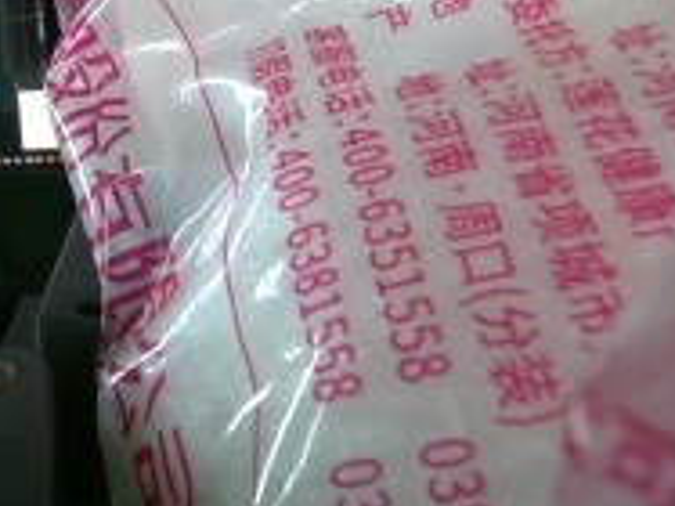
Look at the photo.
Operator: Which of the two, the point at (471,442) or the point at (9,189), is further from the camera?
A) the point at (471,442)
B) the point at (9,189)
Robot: B)
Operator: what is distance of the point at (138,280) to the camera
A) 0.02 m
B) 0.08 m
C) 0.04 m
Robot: B)
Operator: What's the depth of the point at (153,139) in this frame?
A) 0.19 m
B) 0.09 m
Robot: B)
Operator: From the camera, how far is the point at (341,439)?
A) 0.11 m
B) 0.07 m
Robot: B)
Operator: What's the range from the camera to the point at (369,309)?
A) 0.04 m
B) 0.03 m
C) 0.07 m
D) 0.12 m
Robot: C)
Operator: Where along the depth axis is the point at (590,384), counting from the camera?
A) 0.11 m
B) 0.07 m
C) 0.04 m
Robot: B)
